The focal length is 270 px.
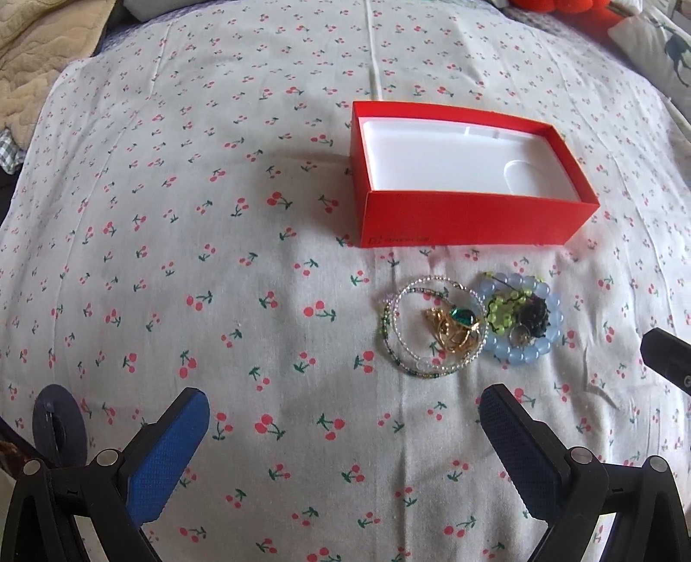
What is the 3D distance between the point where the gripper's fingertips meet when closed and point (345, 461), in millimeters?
76

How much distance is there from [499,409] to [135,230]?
29.2 cm

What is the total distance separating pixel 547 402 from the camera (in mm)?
181

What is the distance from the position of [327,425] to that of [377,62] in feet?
1.316

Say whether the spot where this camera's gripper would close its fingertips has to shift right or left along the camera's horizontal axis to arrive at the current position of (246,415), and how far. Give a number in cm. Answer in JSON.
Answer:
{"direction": "left", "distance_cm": 6.2}

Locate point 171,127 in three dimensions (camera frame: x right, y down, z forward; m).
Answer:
(-0.201, -0.188, 0.287)

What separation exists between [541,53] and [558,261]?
1.432ft

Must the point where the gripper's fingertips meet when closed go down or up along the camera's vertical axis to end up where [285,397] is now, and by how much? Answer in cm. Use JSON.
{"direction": "down", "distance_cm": 3.1}

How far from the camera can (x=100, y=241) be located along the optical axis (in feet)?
0.753

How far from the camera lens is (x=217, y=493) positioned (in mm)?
155

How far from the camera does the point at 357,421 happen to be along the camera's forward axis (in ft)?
0.588

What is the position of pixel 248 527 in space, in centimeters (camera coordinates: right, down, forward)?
(-5.9, 14.5, 14.7)

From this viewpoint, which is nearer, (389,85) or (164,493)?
(164,493)

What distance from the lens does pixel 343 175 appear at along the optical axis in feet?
0.832

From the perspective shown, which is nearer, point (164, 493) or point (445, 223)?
point (164, 493)

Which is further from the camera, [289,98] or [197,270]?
[289,98]

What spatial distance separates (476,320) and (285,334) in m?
0.129

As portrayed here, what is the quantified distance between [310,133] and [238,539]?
0.332 metres

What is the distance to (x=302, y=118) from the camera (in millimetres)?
283

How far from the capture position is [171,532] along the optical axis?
13.9 cm

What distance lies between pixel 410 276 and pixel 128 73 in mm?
552

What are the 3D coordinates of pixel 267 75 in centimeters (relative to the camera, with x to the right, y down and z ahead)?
(-9.7, -26.3, 31.3)

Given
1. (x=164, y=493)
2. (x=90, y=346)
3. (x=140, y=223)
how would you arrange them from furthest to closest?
(x=140, y=223) → (x=90, y=346) → (x=164, y=493)

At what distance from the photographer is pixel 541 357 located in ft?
0.646

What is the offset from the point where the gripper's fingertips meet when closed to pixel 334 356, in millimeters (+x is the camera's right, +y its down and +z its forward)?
(-7, 7, 67)

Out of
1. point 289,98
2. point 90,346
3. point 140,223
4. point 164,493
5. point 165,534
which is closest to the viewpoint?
point 164,493

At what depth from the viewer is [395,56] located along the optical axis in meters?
0.330
